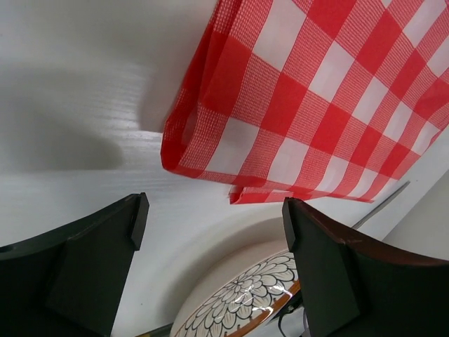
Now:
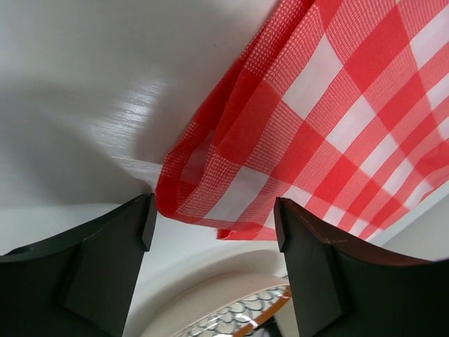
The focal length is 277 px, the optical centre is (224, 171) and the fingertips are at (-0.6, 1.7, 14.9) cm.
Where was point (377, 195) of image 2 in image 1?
[379, 142]
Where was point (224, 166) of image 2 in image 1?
[212, 117]
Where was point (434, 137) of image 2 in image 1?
[427, 76]
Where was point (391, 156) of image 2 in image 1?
[383, 100]
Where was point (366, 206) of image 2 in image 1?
[370, 155]
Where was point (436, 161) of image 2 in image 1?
[435, 101]
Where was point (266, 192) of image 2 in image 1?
[261, 144]
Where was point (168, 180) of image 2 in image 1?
[170, 143]
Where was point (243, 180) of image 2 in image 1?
[234, 132]
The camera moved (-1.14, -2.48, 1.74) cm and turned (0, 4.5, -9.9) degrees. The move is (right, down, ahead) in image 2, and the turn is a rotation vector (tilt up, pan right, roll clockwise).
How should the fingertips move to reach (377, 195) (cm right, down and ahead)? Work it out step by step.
In image 1: (379, 142)
Lens distortion: small
With the camera's turn undone = (379, 142) rotated by (0, -4.5, 9.9) degrees = (354, 167)
Disparity in y = 167 − 195 = -28 px
Pixels from centre = 167 − 171 = -4 px
Depth = (focal length × move down − pixels from centre × move ahead) / disparity = (277 × (-2.48) − (-4) × 1.74) / (-28) = (-686.96 − (-6.96)) / (-28) = -680 / (-28) = 24.3 cm
Right of the camera = (x − centre x) × depth / focal length = (377 − 224) × 24.3 / 277 = 13.4 cm
Down from the camera = (y − centre y) × depth / focal length = (195 − 171) × 24.3 / 277 = 2.1 cm
Offset = (right, down, depth) − fingertips = (13.4, 2.1, 24.3) − (-0.6, 1.7, 14.9) = (14.0, 0.4, 9.4) cm
Between the fingers? no
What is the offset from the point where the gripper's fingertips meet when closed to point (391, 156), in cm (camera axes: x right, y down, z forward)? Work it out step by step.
In image 1: (383, 100)
Lens distortion: small
With the camera's turn undone = (383, 100) rotated by (0, -4.5, 9.9) degrees = (365, 128)
Disparity in y = 128 − 156 = -28 px
Pixels from centre = 128 − 171 = -43 px
Depth = (focal length × move down − pixels from centre × move ahead) / disparity = (277 × (-2.48) − (-43) × 1.74) / (-28) = (-686.96 − (-74.82)) / (-28) = -612.14 / (-28) = 21.9 cm
Right of the camera = (x − centre x) × depth / focal length = (391 − 224) × 21.9 / 277 = 13.2 cm
Down from the camera = (y − centre y) × depth / focal length = (156 − 171) × 21.9 / 277 = -1.2 cm
Offset = (right, down, depth) − fingertips = (13.2, -1.2, 21.9) − (-0.6, 1.7, 14.9) = (13.8, -2.9, 7.0) cm
Between the fingers? no
